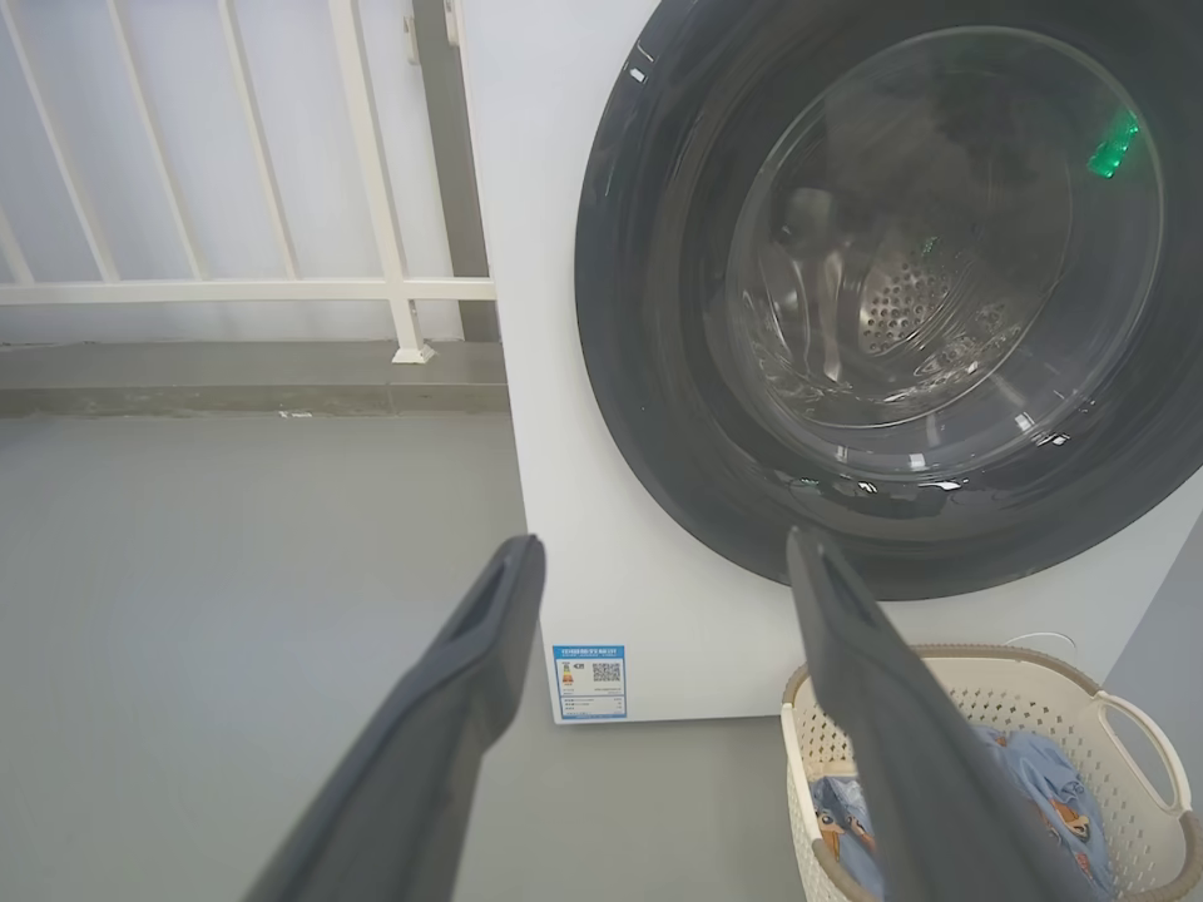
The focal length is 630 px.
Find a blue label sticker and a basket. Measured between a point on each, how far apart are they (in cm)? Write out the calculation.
Blue label sticker: at (592, 668), depth ≈ 55.6 cm
Basket: at (1015, 687), depth ≈ 55.6 cm
Difference in the image plane ≈ 38.3 cm
Depth difference = 55.6 − 55.6 = 0.0 cm
Distance = √(difference in the image plane² + depth difference²) = √(38.3² + 0.0²) = 38.3 cm
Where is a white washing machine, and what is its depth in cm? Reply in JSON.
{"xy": [910, 236], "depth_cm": 42.5}
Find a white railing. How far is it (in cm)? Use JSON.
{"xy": [397, 286], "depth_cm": 108.9}
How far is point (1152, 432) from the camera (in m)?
0.43
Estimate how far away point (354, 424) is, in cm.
115.1
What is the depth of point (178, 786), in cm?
55.0
